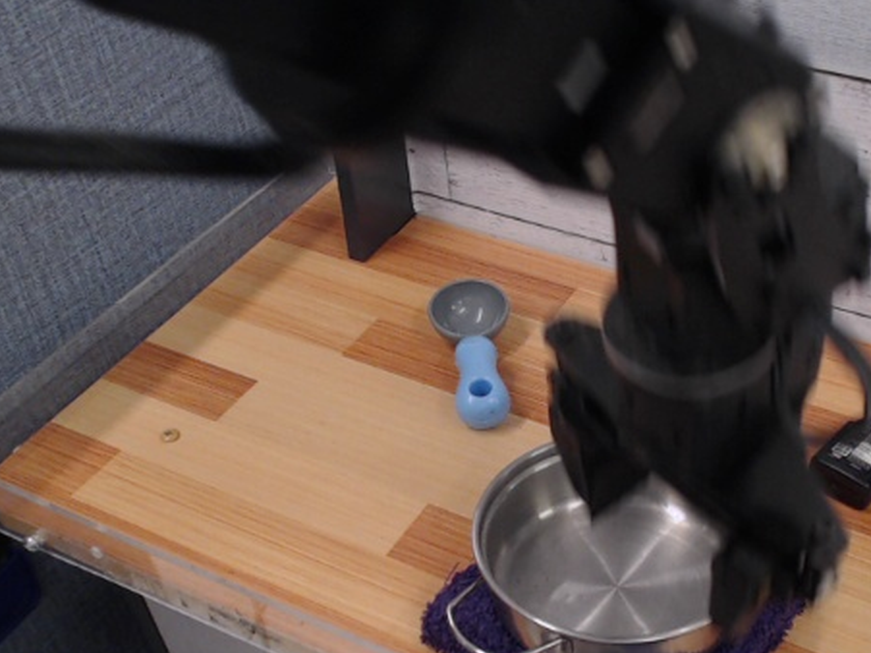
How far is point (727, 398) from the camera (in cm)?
26.9
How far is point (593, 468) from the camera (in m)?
0.341
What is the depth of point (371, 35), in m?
0.134
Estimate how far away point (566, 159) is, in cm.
18.3
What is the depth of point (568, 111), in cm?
18.0
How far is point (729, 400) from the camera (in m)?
0.270
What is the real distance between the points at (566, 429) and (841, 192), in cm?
11.7
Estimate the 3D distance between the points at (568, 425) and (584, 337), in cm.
2.5
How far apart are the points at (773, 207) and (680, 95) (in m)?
0.036
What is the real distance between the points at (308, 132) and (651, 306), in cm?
11.0
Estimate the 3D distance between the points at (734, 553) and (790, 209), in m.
0.114
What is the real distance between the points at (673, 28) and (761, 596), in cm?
16.6
